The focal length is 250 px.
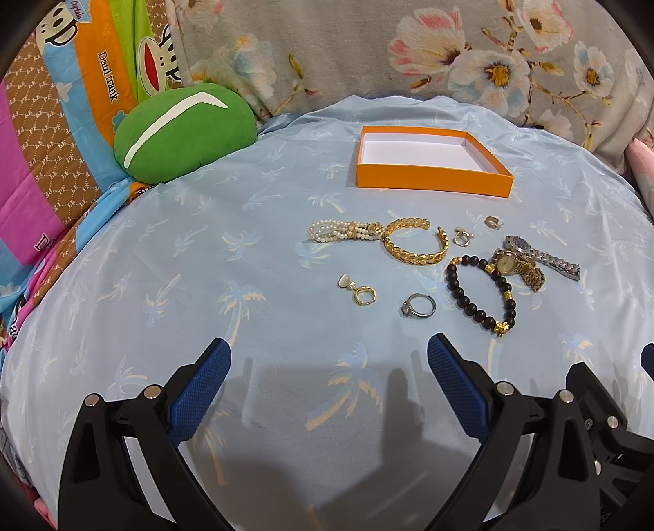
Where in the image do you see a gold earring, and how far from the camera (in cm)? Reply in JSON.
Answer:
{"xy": [359, 291], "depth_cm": 17.9}

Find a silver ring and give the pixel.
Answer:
(417, 305)

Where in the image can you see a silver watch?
(543, 255)

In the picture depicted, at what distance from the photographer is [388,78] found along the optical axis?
45.1cm

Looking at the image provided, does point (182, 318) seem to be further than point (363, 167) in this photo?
No

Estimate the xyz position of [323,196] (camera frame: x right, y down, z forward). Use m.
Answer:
(-0.004, -0.081, 0.291)

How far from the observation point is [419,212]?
0.25 meters

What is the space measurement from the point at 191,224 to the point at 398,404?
299mm

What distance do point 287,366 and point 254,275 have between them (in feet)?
0.29

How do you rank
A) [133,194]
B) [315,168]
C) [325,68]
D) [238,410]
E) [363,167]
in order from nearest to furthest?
[238,410]
[363,167]
[315,168]
[133,194]
[325,68]

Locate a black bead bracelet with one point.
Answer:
[480,294]

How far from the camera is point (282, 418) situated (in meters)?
0.12

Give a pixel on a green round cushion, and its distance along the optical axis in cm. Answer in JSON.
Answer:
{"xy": [183, 133], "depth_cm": 42.3}

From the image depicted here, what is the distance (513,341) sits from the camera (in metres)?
0.13

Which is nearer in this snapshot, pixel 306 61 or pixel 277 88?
pixel 306 61

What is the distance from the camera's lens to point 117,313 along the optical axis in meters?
0.18

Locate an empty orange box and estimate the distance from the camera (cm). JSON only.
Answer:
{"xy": [431, 179], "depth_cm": 27.1}

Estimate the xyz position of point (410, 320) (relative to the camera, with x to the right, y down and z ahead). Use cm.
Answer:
(5.5, 3.7, 15.6)

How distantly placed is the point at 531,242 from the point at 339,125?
1.389ft

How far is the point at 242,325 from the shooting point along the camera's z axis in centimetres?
16.7

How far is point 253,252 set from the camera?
0.745ft

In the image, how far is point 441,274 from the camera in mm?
182

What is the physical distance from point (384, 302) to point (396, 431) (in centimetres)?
8.8
